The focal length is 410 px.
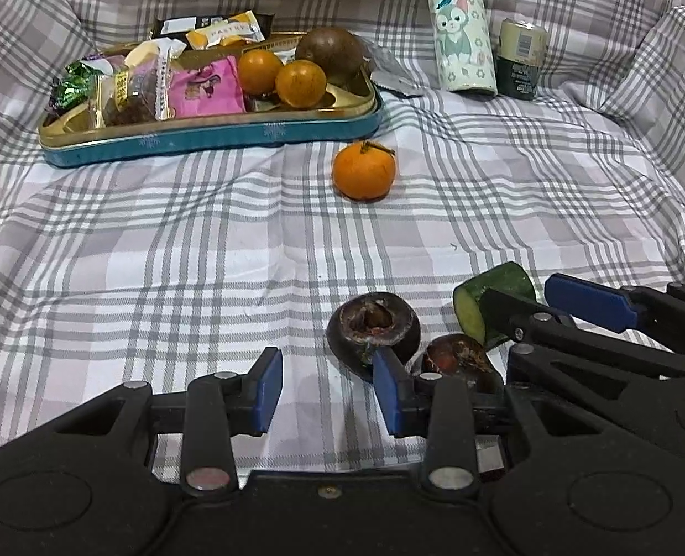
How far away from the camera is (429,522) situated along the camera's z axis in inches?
2.08

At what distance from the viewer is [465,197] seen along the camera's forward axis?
299 mm

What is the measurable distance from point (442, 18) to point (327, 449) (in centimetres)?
43.2

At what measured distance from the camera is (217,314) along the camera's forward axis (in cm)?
21.7

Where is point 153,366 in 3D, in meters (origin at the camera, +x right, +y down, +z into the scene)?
(-0.095, 0.046, 0.191)

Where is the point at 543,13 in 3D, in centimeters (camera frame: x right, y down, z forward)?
(25.3, -32.5, 39.2)

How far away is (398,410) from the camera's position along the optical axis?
0.340 feet

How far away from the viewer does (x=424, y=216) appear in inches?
11.05

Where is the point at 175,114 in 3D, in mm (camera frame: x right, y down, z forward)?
(-132, -129, 290)

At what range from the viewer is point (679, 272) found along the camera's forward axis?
0.863 ft

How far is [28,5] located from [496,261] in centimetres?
52.4

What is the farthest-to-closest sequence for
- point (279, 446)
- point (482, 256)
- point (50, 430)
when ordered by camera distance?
point (482, 256)
point (279, 446)
point (50, 430)

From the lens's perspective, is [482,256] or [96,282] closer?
[96,282]

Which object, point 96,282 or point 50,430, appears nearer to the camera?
point 50,430

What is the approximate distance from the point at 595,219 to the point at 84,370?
15.02 inches

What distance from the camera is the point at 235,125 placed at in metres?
0.296

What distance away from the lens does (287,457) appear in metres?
0.173

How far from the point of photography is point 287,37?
39.1cm

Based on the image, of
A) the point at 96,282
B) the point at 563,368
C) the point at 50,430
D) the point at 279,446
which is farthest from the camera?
the point at 96,282

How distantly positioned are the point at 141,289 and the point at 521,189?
289mm

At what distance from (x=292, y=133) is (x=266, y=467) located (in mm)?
242

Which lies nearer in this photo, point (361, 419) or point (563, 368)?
point (563, 368)

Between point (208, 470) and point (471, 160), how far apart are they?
12.87 inches
